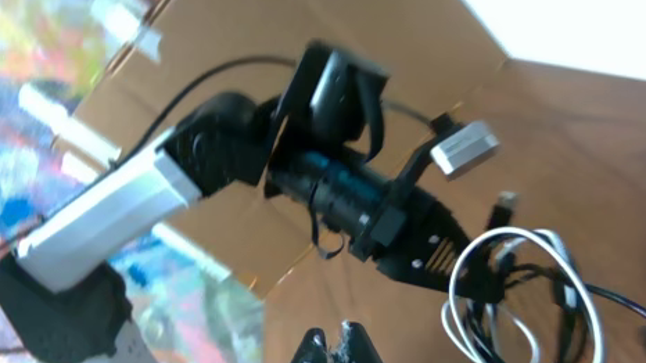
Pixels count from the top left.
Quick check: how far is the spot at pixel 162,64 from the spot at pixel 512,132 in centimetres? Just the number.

68.5

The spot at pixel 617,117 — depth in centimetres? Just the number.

60.2

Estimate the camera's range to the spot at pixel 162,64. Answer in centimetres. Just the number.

92.3

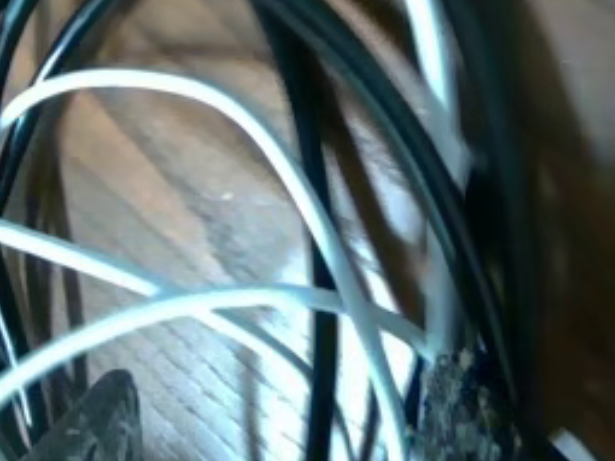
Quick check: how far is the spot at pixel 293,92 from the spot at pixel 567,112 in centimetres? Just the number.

3.9

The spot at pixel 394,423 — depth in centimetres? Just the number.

11.0

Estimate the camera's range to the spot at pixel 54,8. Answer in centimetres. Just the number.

14.5

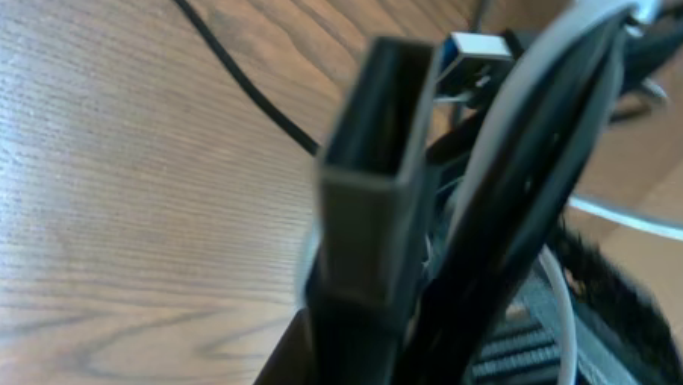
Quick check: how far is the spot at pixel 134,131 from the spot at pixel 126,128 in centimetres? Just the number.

0.4

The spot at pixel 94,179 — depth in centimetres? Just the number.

23.8

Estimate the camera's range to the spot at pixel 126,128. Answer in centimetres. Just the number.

22.9

